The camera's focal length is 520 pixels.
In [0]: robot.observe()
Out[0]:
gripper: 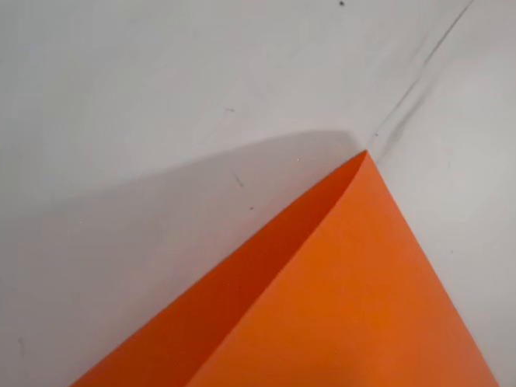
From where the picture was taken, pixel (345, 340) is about 121 mm away.
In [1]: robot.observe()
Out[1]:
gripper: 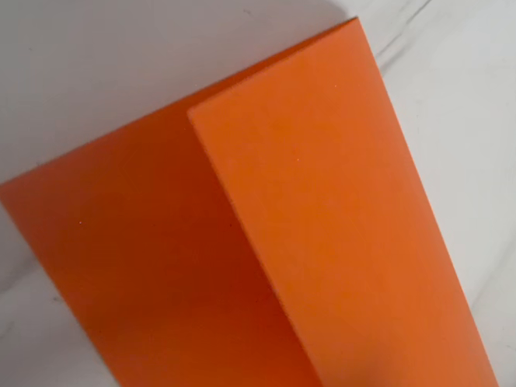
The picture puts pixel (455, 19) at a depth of 179 mm.
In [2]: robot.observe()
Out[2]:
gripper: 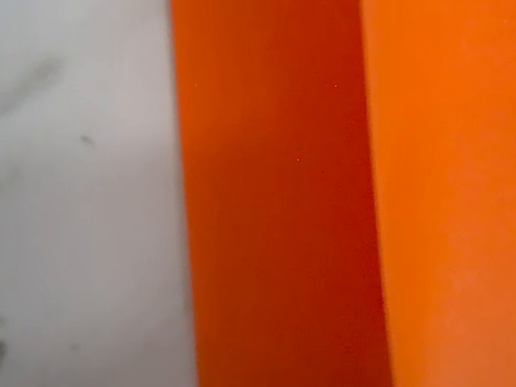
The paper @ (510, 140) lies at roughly 96 mm from the camera.
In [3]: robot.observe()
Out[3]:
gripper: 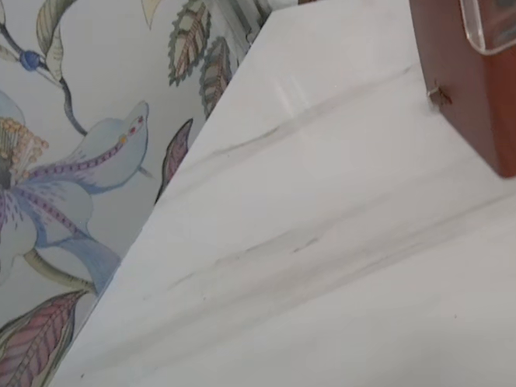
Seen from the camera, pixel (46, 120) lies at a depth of 399 mm.
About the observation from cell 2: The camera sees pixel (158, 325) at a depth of 81 mm.
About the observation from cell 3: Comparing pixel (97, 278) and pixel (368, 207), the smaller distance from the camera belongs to pixel (368, 207).
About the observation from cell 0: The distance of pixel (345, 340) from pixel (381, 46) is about 73 mm.
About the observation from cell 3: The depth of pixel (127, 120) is 451 mm.
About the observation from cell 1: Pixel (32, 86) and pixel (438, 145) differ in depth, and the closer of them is pixel (32, 86).
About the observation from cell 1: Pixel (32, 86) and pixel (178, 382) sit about 63 mm from each other.
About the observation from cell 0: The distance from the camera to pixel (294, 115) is 132 mm.
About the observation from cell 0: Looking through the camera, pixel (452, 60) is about 147 mm away.
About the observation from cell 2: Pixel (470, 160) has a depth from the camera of 95 mm.
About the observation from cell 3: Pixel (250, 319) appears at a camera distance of 268 mm.
